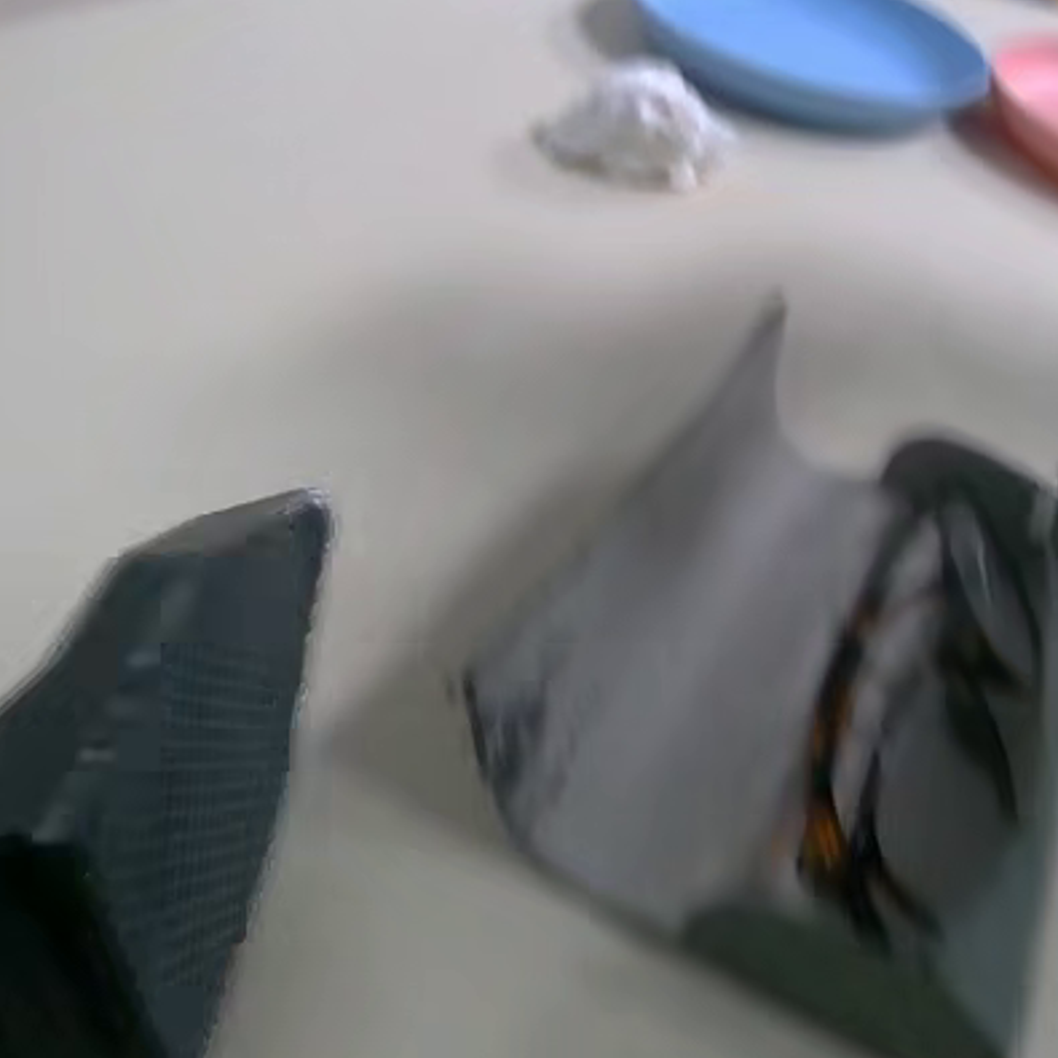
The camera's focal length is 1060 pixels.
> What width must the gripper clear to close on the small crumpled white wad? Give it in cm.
I'd put it at 5.4 cm.
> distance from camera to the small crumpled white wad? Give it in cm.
Its depth is about 39.5 cm.
